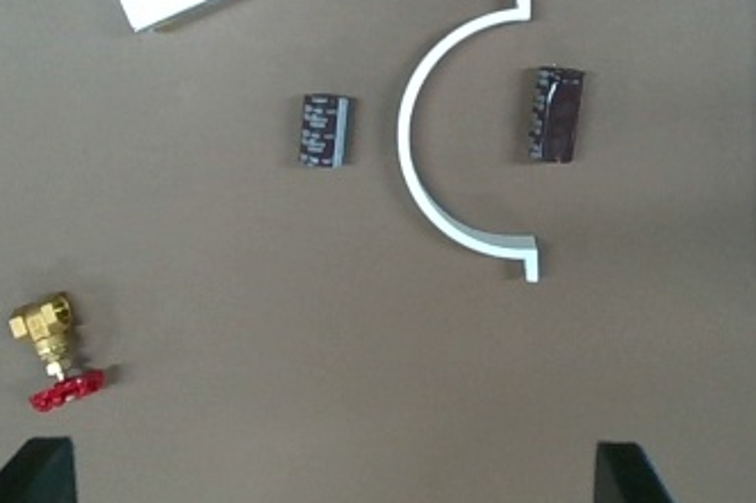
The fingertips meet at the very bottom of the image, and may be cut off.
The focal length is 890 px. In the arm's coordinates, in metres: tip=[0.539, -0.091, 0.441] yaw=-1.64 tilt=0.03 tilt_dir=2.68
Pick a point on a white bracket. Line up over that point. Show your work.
White bracket: pixel (497, 244)
Going straight down, the gripper lands at: (382, 173)
Gap right in the image ≈ 0.077 m
Gap up in the image ≈ -0.047 m
Image right, in the arm's axes = (cos(yaw), sin(yaw)) = (cos(-1.64), sin(-1.64)) = (-0.069, -0.998)
Image up, in the arm's axes = (-sin(yaw), cos(yaw)) = (0.998, -0.069)
Move = gap right × image right + gap up × image up = 0.077 × (-0.069, -0.998) + (-0.047) × (0.998, -0.069) = (-0.052, -0.074) m
Target = tip + move = (0.539, -0.091) + (-0.052, -0.074) = (0.487, -0.165) m
Length of the move = √((-0.052)² + (-0.074)²) = 0.090 m
Lined up before the move (within 0.02 m)? 0.090 ≥ 0.02, so no
